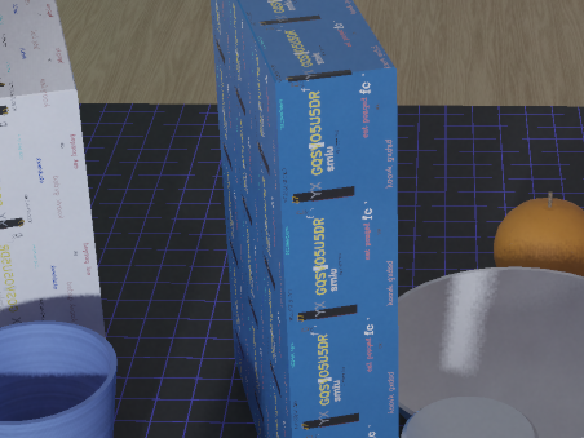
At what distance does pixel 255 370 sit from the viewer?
2.842 ft

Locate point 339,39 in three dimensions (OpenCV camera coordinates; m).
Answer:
(0.021, -0.080, 0.696)

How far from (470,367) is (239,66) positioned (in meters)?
0.273

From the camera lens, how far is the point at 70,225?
86.3 centimetres

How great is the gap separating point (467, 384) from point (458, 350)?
2.7 centimetres

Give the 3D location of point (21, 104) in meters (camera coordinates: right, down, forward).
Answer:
(-0.142, -0.060, 0.822)

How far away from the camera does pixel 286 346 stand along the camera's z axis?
73.3 cm

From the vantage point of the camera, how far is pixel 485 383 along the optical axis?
3.030ft

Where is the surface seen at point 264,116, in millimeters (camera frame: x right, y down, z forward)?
(-13, -46, 705)

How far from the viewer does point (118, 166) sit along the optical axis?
1189mm

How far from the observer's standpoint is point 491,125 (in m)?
1.224

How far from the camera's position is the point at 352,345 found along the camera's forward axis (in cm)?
73.5

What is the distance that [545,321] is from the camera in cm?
95.0

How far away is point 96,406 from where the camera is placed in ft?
2.537
